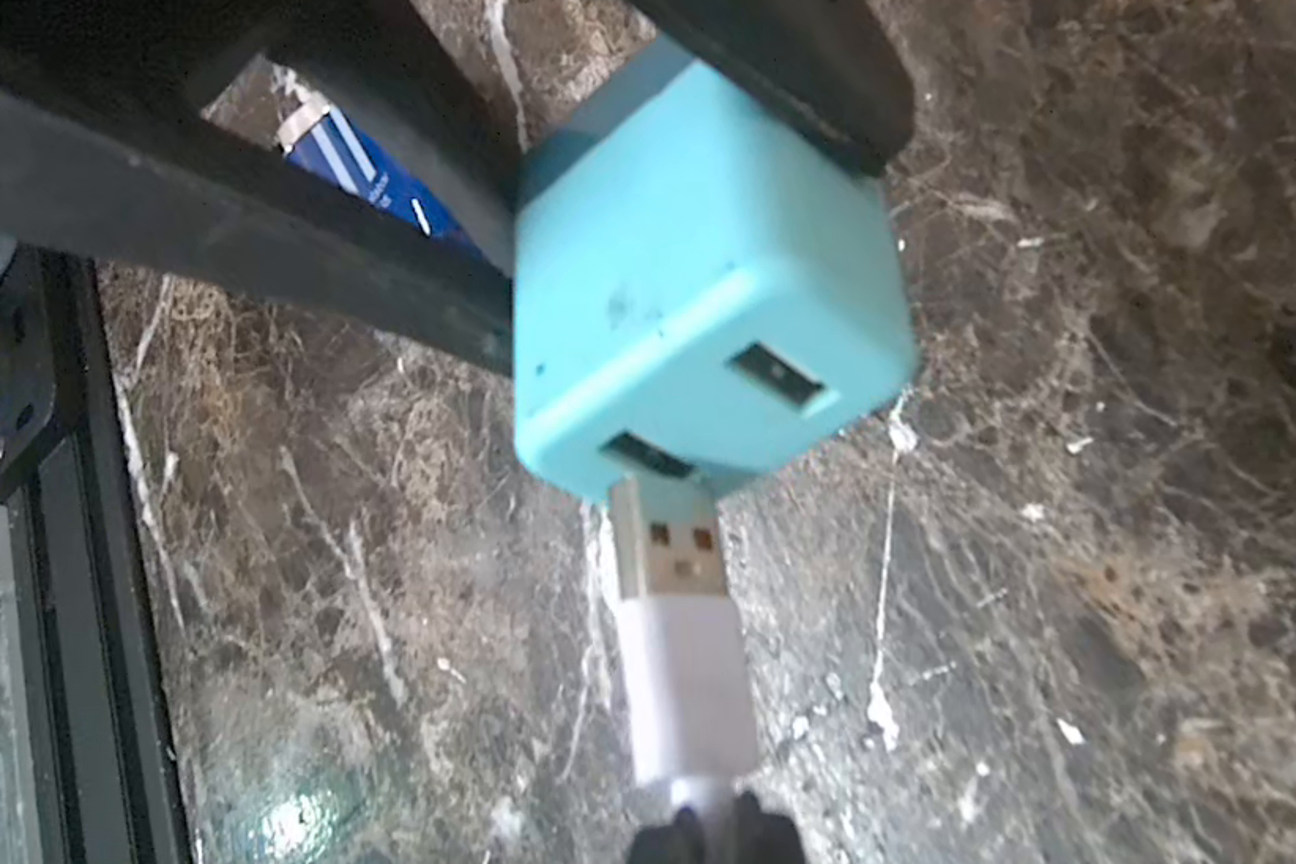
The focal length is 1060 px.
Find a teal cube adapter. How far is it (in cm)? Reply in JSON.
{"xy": [713, 338], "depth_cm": 10.0}
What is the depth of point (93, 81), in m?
0.103
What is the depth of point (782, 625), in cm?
21.0
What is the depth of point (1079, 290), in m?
0.196
